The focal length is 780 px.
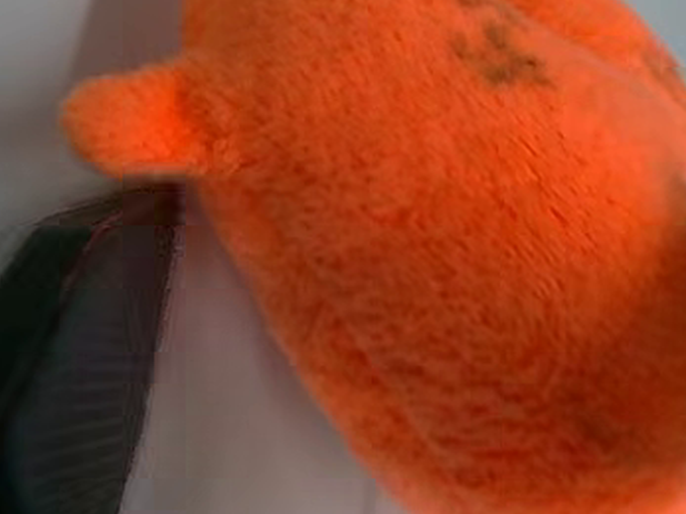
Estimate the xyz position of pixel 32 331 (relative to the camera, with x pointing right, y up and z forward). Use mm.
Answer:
(-25, -6, 64)

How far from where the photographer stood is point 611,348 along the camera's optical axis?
81 mm

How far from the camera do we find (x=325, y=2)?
0.09 meters

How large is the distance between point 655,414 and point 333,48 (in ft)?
0.17

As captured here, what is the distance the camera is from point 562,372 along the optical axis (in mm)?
80

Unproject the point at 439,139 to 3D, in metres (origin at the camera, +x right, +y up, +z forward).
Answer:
(0.010, 0.013, 0.083)

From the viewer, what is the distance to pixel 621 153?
86 mm

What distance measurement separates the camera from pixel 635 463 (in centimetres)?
8.2

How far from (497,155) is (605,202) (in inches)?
0.51

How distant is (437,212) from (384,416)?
0.02m

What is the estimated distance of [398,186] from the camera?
82 millimetres

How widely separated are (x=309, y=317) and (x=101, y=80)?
3.5cm

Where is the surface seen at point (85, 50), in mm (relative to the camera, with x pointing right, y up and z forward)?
(-35, 28, 105)

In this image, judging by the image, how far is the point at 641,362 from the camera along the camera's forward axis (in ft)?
0.27

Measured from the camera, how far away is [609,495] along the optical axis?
0.266 ft

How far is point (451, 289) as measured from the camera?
81 mm

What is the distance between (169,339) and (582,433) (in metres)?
0.05
